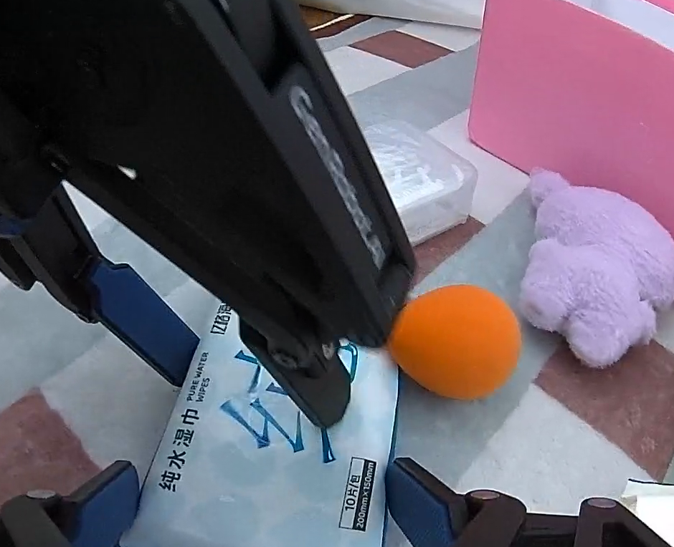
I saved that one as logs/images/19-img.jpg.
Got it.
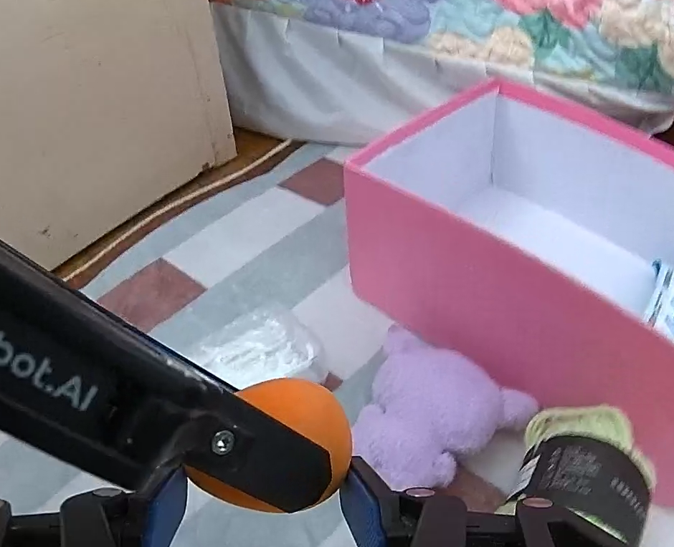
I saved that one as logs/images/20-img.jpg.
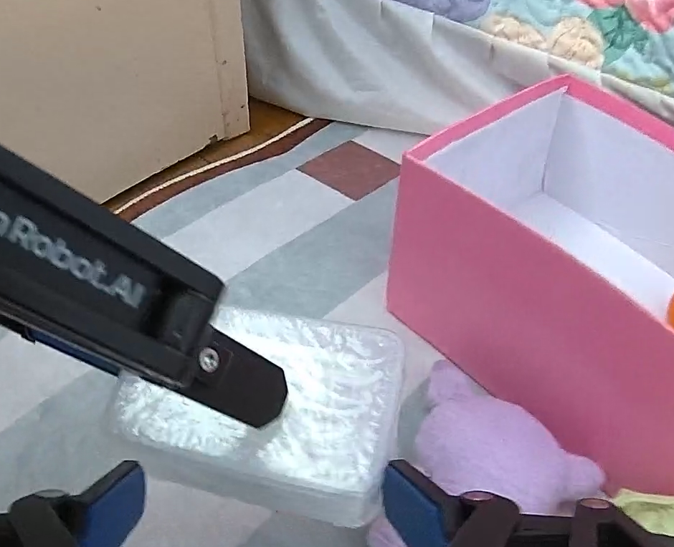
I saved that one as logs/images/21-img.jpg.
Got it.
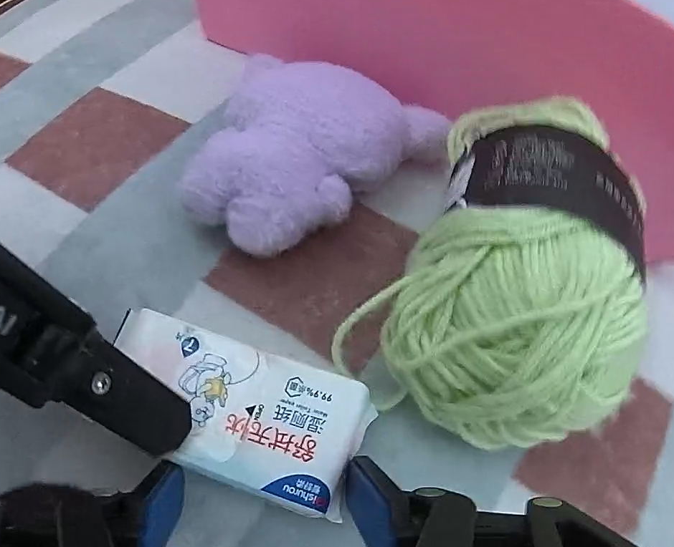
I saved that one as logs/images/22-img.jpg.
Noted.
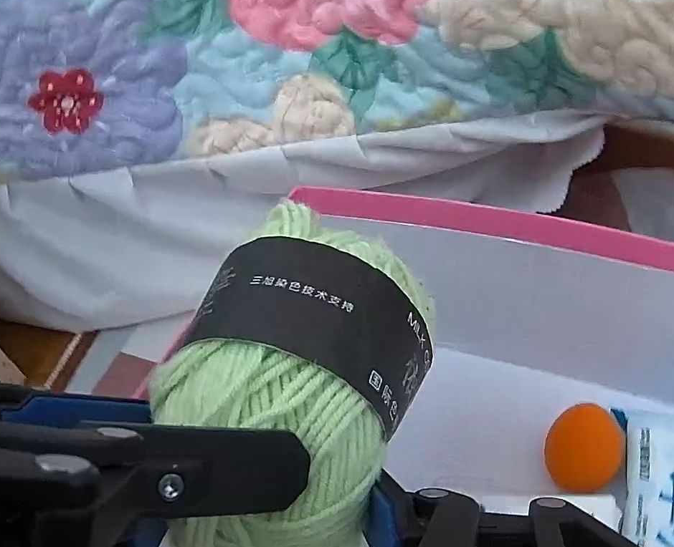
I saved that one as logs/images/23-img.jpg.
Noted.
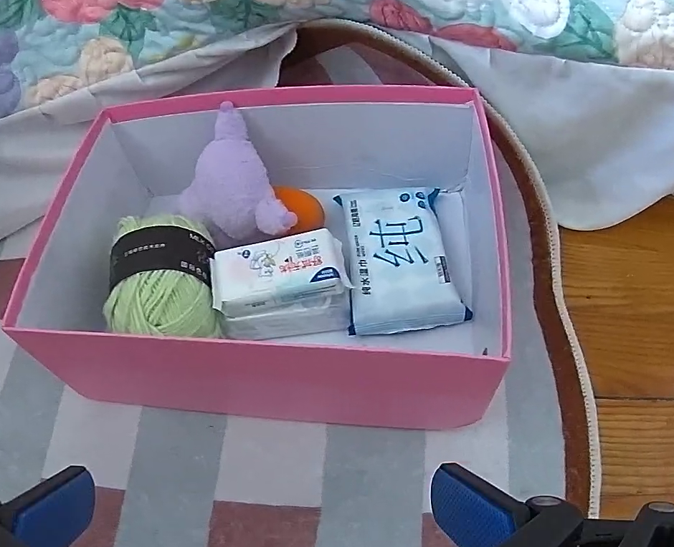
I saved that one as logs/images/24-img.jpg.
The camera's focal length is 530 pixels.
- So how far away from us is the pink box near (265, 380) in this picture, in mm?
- 281 millimetres
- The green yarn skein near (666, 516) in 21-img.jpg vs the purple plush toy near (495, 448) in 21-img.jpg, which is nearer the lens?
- The green yarn skein
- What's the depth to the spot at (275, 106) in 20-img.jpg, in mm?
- 558 millimetres
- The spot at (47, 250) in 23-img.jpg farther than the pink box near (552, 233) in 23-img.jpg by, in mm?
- 136 millimetres
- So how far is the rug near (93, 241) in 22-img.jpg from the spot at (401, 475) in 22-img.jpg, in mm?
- 151 millimetres
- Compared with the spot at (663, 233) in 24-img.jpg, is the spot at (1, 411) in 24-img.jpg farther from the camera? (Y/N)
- N
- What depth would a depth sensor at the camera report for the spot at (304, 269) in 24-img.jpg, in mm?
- 337 millimetres
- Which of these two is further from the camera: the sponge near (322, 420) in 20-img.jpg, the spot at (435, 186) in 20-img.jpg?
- The spot at (435, 186) in 20-img.jpg
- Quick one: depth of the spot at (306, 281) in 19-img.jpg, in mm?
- 81 millimetres
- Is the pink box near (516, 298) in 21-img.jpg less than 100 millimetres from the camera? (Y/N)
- N
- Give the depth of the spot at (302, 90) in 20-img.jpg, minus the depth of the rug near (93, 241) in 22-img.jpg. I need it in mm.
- 336 millimetres
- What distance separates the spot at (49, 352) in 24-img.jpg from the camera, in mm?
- 285 millimetres
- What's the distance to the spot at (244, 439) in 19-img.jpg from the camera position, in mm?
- 133 millimetres
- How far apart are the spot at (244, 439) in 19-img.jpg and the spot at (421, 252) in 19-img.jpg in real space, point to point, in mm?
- 145 millimetres
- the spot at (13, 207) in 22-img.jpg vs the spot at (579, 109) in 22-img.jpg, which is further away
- The spot at (13, 207) in 22-img.jpg
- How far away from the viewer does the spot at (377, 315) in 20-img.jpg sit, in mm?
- 379 millimetres
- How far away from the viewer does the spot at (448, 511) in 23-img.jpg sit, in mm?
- 88 millimetres
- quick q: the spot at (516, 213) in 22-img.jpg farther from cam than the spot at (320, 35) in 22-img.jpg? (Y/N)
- N
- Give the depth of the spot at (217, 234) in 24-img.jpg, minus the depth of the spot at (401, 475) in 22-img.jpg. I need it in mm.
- 220 millimetres
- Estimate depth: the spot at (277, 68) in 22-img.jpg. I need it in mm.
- 220 millimetres
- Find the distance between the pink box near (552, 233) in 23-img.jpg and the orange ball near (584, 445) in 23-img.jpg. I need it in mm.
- 92 millimetres
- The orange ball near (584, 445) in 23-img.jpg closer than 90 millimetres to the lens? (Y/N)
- N
